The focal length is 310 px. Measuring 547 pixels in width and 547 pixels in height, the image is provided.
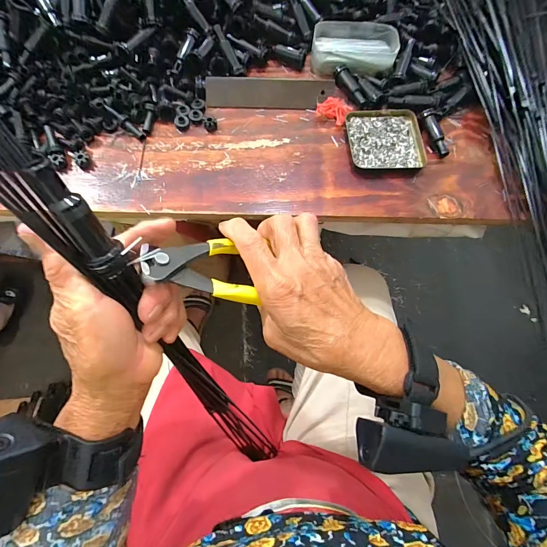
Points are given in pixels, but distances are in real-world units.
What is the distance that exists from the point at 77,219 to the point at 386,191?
34.3 centimetres

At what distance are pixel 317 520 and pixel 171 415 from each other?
26.0cm

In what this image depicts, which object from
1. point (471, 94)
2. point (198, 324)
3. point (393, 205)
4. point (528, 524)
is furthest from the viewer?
point (198, 324)

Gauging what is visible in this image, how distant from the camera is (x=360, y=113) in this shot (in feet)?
1.420

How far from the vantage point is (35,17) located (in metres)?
0.395

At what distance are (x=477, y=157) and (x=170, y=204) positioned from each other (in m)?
0.405

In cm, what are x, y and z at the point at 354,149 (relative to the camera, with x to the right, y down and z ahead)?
(10.6, -16.4, 41.6)

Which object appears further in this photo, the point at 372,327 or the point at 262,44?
the point at 262,44

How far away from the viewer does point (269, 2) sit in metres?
0.461

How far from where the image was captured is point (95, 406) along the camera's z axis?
0.209m

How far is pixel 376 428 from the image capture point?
0.675ft

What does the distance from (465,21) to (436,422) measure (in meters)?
0.543

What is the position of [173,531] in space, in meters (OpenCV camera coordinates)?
(-0.109, 0.280, 0.342)

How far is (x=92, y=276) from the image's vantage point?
0.647 feet

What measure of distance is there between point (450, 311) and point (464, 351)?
6.29 inches

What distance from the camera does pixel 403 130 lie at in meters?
0.427

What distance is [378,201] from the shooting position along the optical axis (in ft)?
1.290

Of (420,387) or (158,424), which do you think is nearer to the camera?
(420,387)

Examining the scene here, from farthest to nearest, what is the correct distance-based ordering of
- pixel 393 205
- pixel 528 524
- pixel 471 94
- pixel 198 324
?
1. pixel 198 324
2. pixel 471 94
3. pixel 393 205
4. pixel 528 524

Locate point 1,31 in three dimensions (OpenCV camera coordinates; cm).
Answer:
(-34.8, -30.9, 40.3)

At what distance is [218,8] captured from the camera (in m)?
0.452

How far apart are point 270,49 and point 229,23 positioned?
7.1 cm

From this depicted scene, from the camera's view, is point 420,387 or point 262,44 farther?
point 262,44
